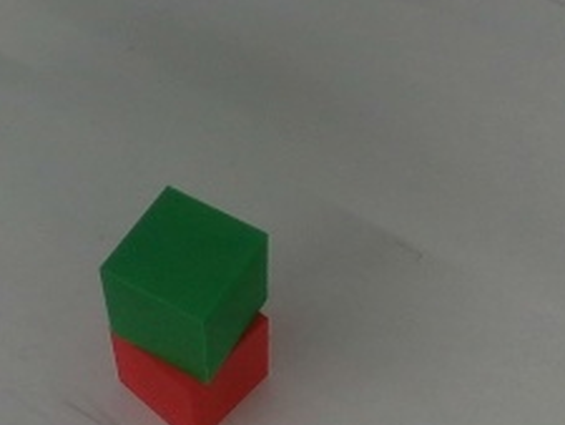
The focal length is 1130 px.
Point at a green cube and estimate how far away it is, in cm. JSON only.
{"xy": [184, 267], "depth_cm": 45.6}
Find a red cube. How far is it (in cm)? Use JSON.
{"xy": [184, 401], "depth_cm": 49.2}
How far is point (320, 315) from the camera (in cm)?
55.3
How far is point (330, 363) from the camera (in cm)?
53.6
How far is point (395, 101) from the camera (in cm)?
64.2
